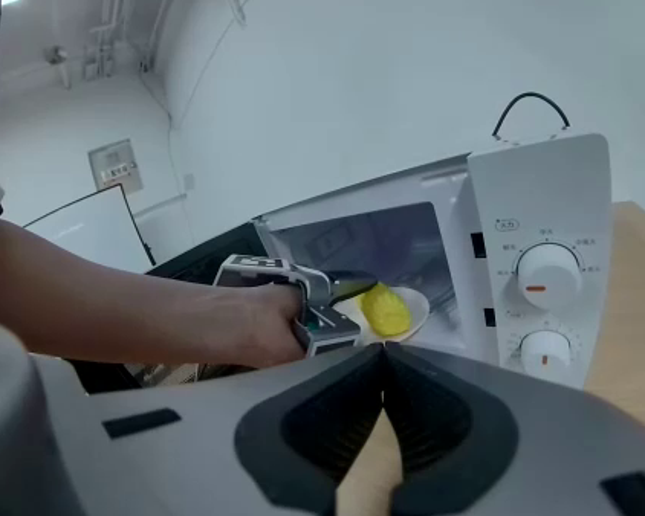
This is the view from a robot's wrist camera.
camera proximity point (285, 165) vs the plate at (416, 312): The plate at (416, 312)
closer to viewer the corn at (384, 309) vs point (503, 251): Point (503, 251)
farther from camera (point (396, 246) vs point (589, 327)): Point (396, 246)
distance from camera to point (551, 220): 81 mm
Euclidean the plate at (416, 312)–the corn at (384, 309): 54 mm
point (518, 235) or point (243, 301) in front: Point (518, 235)
point (243, 301) / point (589, 327) distance: 249 mm
